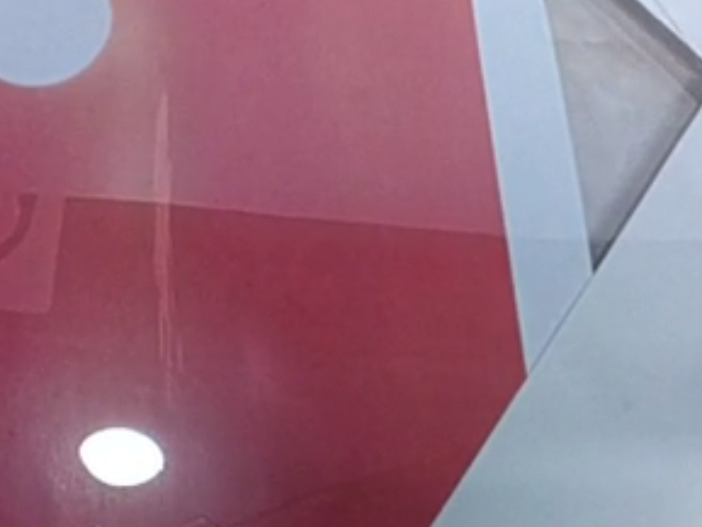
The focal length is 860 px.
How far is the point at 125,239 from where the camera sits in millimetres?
126

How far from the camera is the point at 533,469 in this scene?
13.3 cm

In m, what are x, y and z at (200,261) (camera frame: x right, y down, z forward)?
(-0.023, -0.001, 0.128)

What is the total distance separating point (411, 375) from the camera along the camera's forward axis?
132 millimetres

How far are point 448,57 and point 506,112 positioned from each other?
1.5 cm

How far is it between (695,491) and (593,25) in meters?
0.102

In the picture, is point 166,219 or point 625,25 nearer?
point 166,219

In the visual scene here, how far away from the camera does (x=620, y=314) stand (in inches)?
5.95

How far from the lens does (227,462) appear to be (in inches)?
4.65

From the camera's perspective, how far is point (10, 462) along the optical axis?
0.109 meters

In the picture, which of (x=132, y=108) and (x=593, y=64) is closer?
(x=132, y=108)

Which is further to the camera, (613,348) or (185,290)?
(613,348)

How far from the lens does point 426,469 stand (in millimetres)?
127

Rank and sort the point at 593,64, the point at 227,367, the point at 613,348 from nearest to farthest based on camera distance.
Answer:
1. the point at 227,367
2. the point at 613,348
3. the point at 593,64

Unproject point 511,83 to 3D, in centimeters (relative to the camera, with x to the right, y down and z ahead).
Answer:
(3.0, -3.5, 16.1)

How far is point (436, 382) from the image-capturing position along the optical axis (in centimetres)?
13.3

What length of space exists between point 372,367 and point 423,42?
0.064 metres

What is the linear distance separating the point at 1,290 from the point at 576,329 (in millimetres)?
95

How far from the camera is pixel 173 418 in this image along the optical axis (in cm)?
11.8

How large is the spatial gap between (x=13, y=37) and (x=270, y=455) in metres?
0.079

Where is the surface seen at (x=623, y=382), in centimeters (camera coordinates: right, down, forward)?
(4.8, 2.1, 14.5)

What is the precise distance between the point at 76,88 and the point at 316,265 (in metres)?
0.048

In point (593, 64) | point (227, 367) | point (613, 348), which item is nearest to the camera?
point (227, 367)
